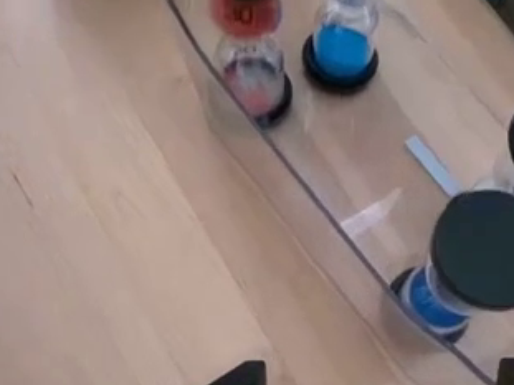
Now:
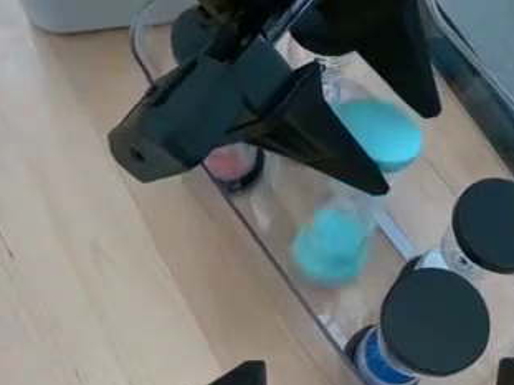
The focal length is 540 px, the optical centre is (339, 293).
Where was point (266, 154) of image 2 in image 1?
[294, 87]
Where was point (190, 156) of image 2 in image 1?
moved
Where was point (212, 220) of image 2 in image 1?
[239, 160]
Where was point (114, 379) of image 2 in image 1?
[143, 330]
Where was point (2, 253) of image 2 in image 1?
[20, 202]
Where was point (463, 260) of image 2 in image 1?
out of view
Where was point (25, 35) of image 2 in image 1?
out of view
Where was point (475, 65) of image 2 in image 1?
out of view
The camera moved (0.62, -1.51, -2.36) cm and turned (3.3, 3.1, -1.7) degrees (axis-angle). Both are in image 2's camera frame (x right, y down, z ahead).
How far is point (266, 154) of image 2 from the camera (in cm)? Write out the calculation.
Match in image 1: (294, 87)
Lens distortion: small
Corrected for the turn = (294, 87) rotated by (-3.3, -3.1, 1.7) degrees = (271, 119)
Disparity in y = 119 − 154 = -35 px
Pixels from centre = 119 − 293 = -174 px
Depth = (focal length × move down − pixels from centre × move ahead) / disparity = (540 × (-1.51) − (-174) × (-2.36)) / (-35) = (-815.4 − 410.64) / (-35) = -1226.04 / (-35) = 35.0 cm
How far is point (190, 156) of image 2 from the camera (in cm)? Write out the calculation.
Match in image 1: it moved, so can't triangulate
Depth ≈ 17.0 cm
